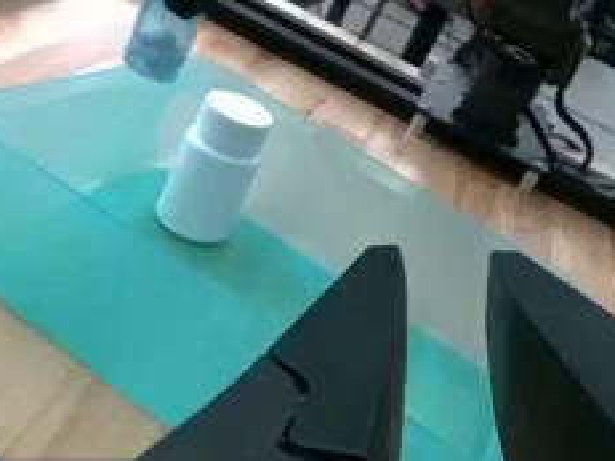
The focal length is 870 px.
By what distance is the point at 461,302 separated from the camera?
0.49 metres

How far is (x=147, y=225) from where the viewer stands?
44.9 centimetres

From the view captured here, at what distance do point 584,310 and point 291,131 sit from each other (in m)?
0.41

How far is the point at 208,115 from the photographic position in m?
0.42

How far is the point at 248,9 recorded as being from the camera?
786 millimetres

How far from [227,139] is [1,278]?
0.409 feet

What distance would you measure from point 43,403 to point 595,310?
27.1 cm

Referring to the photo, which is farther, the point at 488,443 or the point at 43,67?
the point at 43,67

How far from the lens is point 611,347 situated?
0.08 metres

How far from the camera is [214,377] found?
0.32m

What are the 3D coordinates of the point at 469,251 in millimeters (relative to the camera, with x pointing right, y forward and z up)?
(91, 479, -11)

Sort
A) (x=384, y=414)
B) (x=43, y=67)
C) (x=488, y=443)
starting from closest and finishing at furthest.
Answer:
(x=384, y=414) → (x=488, y=443) → (x=43, y=67)

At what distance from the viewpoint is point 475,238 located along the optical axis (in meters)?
0.48

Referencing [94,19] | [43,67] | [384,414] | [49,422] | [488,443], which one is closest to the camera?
[384,414]

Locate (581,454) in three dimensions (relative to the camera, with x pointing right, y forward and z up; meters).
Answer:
(0.023, 0.072, -0.018)

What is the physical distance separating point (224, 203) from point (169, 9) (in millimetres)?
139

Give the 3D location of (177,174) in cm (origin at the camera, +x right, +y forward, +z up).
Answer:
(-6.5, 44.1, 2.9)

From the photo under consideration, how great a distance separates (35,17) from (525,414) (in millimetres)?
594

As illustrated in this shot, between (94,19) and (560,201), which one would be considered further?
(560,201)

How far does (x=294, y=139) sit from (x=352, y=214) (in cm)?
5.3

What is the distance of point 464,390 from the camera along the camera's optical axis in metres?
0.44

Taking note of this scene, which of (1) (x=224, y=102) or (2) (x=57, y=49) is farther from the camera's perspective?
(2) (x=57, y=49)

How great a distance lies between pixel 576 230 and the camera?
70.1 centimetres
